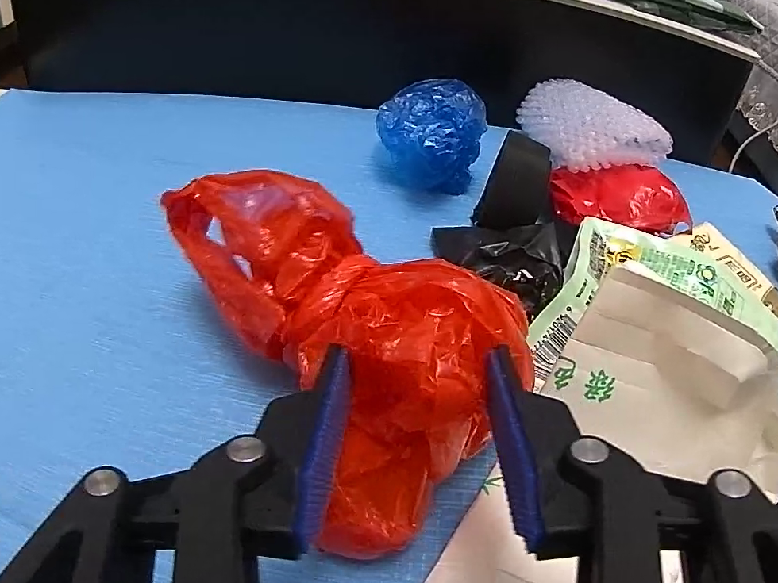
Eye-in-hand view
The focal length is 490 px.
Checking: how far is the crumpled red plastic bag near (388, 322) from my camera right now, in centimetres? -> 12.4 centimetres
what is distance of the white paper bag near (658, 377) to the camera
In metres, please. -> 0.143 metres
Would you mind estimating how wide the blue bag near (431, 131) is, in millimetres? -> 59 millimetres
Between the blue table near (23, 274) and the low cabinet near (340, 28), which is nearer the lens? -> the blue table
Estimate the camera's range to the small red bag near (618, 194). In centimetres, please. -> 23.1 centimetres
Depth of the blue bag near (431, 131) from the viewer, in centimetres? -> 23.7 centimetres
